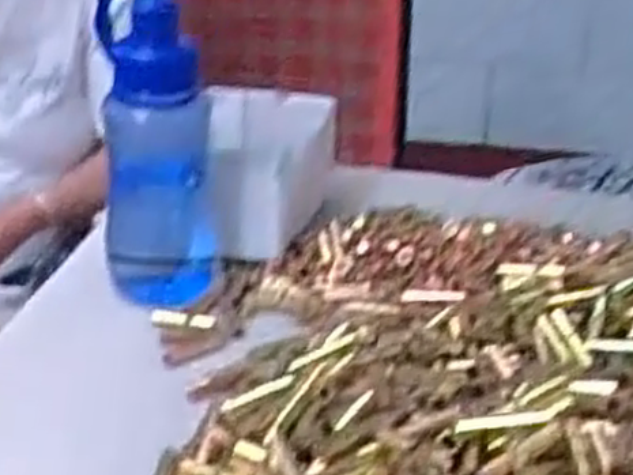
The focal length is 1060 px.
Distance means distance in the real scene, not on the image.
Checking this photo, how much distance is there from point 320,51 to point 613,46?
45.0 centimetres

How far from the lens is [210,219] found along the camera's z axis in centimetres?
77.7

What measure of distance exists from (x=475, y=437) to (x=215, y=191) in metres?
0.343

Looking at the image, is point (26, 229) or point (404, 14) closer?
point (26, 229)

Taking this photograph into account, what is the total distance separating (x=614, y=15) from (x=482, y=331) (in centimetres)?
95.7

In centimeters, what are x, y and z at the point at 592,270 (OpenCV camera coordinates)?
(18.0, 2.1, 70.7)

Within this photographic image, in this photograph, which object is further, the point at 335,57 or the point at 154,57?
the point at 335,57

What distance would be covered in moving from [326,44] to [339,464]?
124.1 centimetres

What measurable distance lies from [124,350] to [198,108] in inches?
6.61

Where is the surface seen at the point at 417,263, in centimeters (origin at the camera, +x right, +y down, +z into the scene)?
(7.2, 1.9, 77.0)

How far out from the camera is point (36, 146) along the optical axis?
1258 millimetres

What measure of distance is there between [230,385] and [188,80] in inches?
7.97

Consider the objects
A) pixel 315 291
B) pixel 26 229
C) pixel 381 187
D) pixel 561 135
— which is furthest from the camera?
pixel 561 135

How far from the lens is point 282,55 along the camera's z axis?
1718 mm

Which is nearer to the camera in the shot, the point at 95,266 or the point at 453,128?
the point at 95,266

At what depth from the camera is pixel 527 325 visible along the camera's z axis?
66.3 cm

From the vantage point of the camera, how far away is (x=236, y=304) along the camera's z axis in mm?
743

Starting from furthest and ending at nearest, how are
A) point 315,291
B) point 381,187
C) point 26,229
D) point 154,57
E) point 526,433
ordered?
point 26,229 → point 381,187 → point 315,291 → point 154,57 → point 526,433

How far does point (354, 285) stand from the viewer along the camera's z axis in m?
0.761

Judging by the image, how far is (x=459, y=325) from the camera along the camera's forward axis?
68.3 centimetres

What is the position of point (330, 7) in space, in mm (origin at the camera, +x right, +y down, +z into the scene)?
(21, -361, 1669)

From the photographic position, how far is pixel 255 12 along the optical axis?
1.692 meters

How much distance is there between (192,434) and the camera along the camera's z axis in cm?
60.8
